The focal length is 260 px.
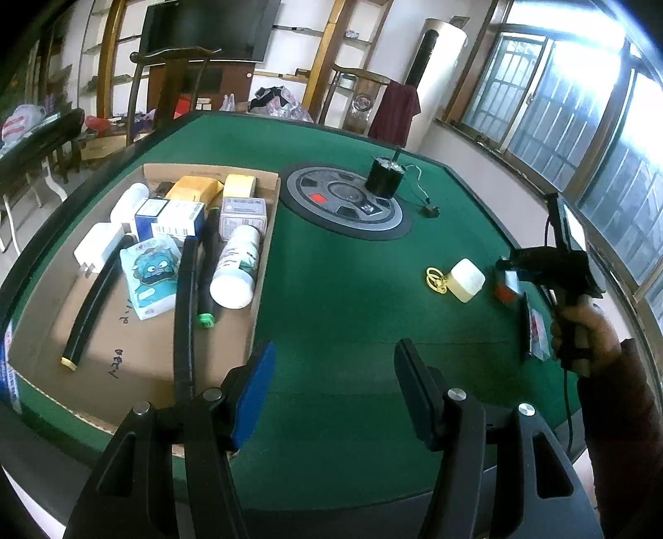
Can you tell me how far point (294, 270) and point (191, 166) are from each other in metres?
0.199

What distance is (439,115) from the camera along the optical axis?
5.333ft

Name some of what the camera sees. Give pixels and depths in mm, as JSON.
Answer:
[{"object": "black cylinder", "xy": [383, 176], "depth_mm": 381}, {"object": "shallow cardboard tray", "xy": [264, 265], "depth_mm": 186}, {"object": "pale cream box", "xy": [466, 280], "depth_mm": 284}, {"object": "round grey panel", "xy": [344, 203], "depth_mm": 354}, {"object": "white bottle", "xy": [235, 265], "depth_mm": 175}, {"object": "teal pouch", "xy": [151, 276], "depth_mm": 158}]

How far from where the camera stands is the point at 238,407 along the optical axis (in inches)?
2.69

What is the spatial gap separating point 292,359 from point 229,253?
0.093 metres

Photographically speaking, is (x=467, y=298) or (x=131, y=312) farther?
(x=467, y=298)

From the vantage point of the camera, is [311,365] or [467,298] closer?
[311,365]

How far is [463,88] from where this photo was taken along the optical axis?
4.496 ft

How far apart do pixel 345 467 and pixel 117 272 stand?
0.797 feet

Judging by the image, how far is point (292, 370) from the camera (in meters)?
0.175

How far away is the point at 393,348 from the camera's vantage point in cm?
21.1

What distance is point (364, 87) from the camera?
1021 mm

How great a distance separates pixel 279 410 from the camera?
15.2 cm

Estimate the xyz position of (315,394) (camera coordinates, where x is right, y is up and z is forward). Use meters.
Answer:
(-0.012, -0.079, 0.168)

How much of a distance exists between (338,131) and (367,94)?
689mm

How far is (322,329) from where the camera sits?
0.676 ft

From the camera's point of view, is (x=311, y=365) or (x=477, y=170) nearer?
(x=311, y=365)

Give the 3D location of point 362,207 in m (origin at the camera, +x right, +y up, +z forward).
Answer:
(0.043, 0.110, 0.362)
